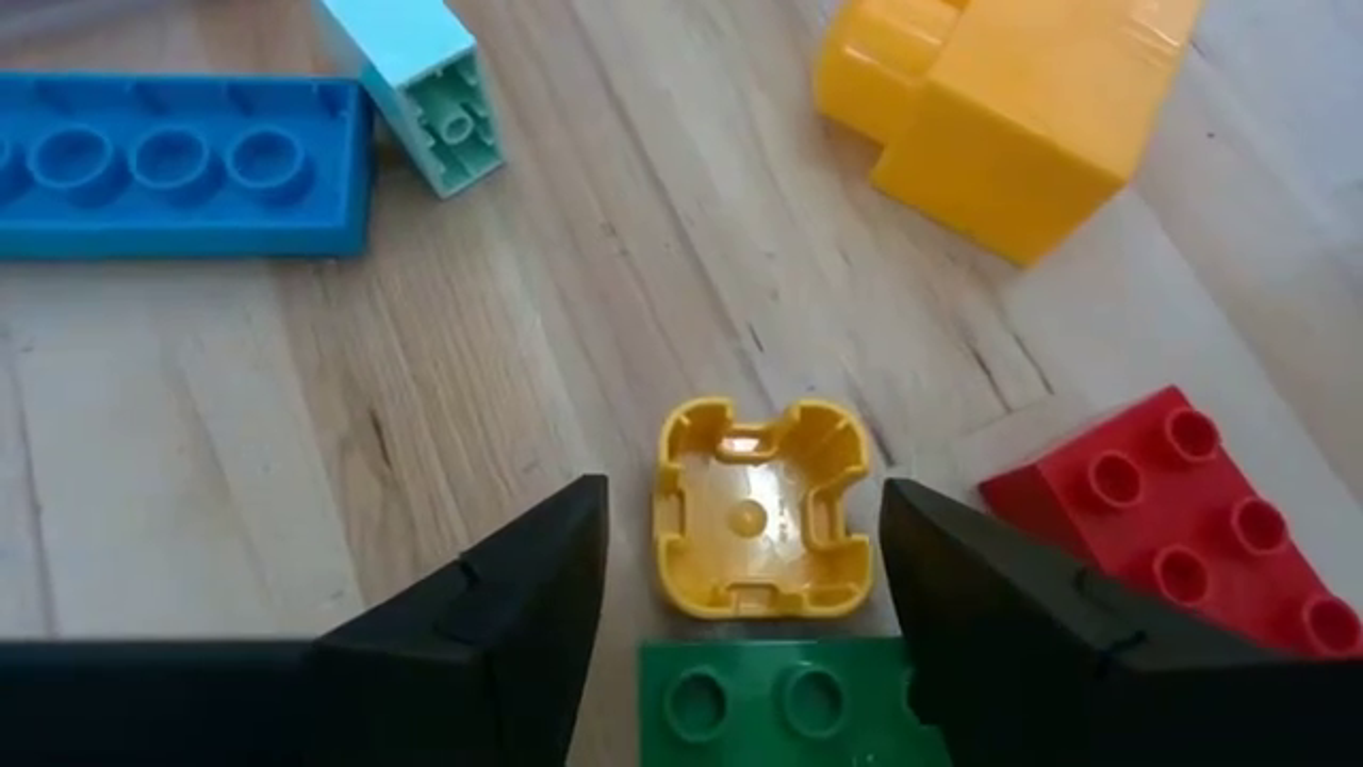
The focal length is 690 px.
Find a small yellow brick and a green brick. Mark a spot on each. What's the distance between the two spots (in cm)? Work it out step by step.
Small yellow brick: at (761, 508), depth ≈ 12.1 cm
Green brick: at (789, 714), depth ≈ 9.4 cm
Difference in the image plane ≈ 2.3 cm
Depth difference = 12.1 - 9.4 = 2.7 cm
Straight-line distance = √(difference in the image plane² + depth difference²) = √(2.3² + 2.7²) = 3.5 cm
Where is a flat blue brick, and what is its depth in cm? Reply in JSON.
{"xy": [184, 165], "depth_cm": 12.6}
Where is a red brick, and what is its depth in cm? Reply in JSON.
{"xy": [1127, 512], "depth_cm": 10.7}
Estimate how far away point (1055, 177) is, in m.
0.122
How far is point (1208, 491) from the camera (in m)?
0.109
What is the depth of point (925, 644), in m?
0.090
